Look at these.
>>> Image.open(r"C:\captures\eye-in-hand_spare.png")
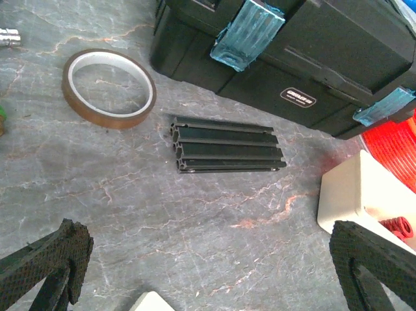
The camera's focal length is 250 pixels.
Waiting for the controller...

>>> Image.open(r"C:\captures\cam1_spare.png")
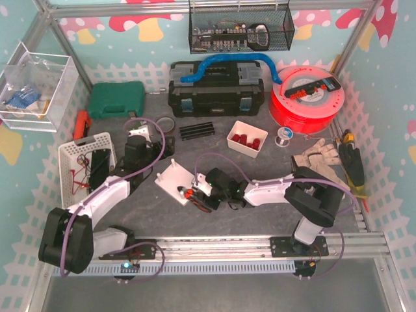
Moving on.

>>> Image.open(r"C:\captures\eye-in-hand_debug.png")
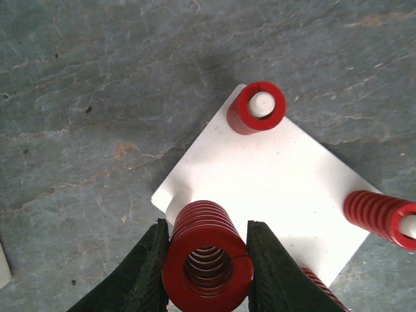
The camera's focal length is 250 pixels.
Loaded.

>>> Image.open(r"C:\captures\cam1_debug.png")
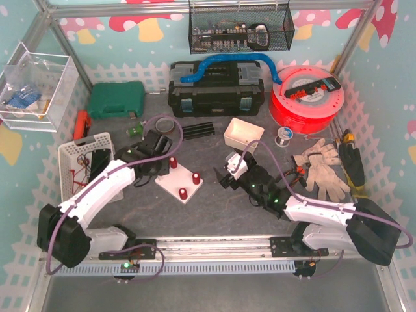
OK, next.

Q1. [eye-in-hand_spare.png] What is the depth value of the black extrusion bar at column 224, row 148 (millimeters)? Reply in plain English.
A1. From the look of it, the black extrusion bar at column 224, row 148 is 300 millimetres from the camera.

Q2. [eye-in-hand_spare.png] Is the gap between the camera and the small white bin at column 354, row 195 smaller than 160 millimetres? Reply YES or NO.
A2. NO

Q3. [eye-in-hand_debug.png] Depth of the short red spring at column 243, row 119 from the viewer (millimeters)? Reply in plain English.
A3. The distance from the camera to the short red spring at column 243, row 119 comes out to 152 millimetres.

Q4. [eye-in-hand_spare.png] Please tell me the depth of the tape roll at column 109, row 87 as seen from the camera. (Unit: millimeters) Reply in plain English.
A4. The tape roll at column 109, row 87 sits 272 millimetres from the camera.

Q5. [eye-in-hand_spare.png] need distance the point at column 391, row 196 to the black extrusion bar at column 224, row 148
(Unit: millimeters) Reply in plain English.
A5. The distance separating the point at column 391, row 196 and the black extrusion bar at column 224, row 148 is roughly 280 millimetres.

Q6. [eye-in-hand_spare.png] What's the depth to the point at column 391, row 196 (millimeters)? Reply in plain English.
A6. From the look of it, the point at column 391, row 196 is 394 millimetres from the camera.

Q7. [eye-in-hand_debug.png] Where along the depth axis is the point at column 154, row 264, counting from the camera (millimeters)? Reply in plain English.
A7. The distance from the camera to the point at column 154, row 264 comes out to 69 millimetres.

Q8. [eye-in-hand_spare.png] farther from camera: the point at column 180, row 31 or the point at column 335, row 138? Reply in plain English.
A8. Between the point at column 180, row 31 and the point at column 335, row 138, the object deeper in the scene is the point at column 335, row 138.

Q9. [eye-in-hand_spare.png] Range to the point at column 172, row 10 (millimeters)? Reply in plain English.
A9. The point at column 172, row 10 has a depth from the camera of 237 millimetres.

